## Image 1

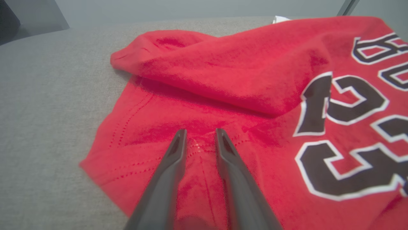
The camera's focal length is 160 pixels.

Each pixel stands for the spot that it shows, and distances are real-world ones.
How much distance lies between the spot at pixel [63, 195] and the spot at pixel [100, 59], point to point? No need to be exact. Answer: Roughly 13 cm
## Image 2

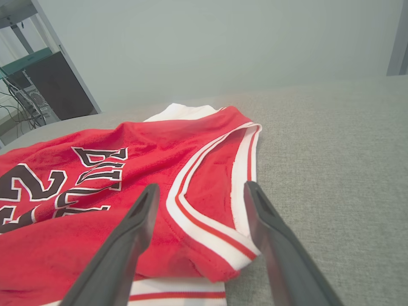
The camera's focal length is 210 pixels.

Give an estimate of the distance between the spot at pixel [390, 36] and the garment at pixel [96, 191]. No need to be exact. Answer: Roughly 66 cm
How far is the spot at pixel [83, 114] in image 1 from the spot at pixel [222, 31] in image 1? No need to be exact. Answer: Roughly 18 cm
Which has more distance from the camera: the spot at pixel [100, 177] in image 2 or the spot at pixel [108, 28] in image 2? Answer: The spot at pixel [108, 28] in image 2
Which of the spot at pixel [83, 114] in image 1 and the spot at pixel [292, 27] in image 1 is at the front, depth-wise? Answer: The spot at pixel [83, 114] in image 1
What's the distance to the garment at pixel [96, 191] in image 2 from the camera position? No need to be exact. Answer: Roughly 20 cm
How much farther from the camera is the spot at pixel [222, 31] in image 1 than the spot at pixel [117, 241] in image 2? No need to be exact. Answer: 13 cm
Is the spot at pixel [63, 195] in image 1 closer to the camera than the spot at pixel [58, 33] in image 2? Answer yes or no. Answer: Yes
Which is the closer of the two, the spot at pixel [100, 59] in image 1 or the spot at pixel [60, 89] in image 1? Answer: The spot at pixel [60, 89] in image 1
